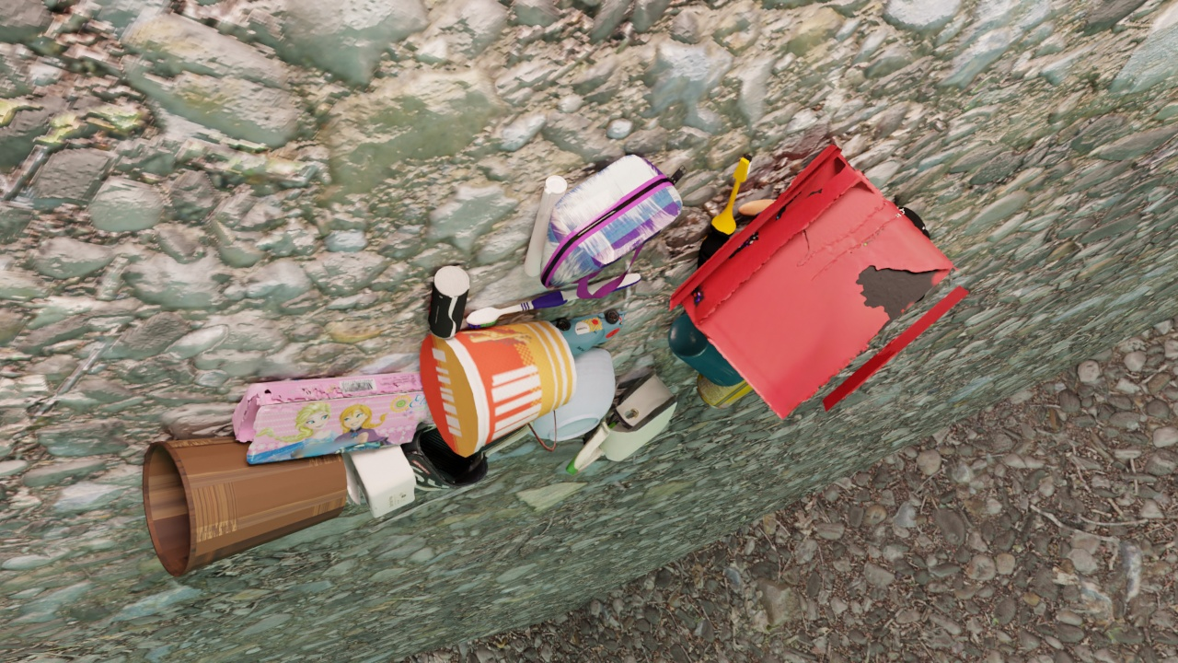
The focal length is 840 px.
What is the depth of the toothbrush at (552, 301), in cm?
84.9
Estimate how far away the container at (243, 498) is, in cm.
87.7
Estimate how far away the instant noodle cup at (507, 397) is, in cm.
85.6
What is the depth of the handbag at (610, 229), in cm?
74.2
